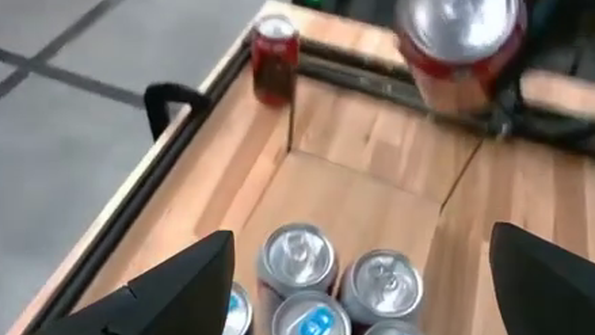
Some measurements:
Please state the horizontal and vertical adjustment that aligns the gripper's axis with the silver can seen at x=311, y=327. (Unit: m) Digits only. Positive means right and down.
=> -0.009, 0.136
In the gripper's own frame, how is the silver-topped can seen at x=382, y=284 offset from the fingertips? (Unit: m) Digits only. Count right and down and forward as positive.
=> 0.043, 0.130, 0.179
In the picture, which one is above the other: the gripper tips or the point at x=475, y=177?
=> The point at x=475, y=177.
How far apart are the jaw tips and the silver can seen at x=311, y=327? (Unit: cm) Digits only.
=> 19.4
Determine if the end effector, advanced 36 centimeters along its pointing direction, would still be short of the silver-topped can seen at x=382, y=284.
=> No.
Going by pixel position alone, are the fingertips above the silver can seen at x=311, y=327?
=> Yes.
